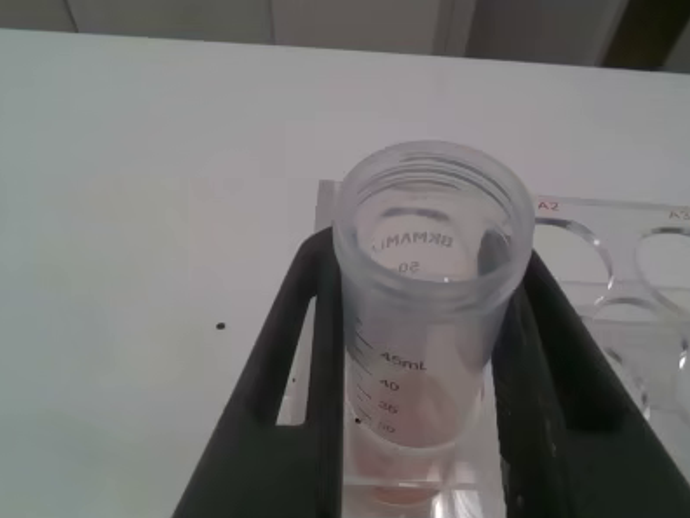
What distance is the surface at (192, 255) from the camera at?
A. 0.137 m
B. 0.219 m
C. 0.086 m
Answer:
B. 0.219 m
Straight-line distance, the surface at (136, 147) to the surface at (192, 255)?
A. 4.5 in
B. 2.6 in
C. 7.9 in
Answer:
B. 2.6 in
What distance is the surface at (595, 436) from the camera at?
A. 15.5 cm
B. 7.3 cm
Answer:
B. 7.3 cm
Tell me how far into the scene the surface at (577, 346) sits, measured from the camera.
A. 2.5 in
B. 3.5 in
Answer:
B. 3.5 in
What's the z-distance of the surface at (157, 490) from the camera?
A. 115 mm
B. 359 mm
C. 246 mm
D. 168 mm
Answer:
D. 168 mm
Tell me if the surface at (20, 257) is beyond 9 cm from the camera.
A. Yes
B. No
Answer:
A. Yes
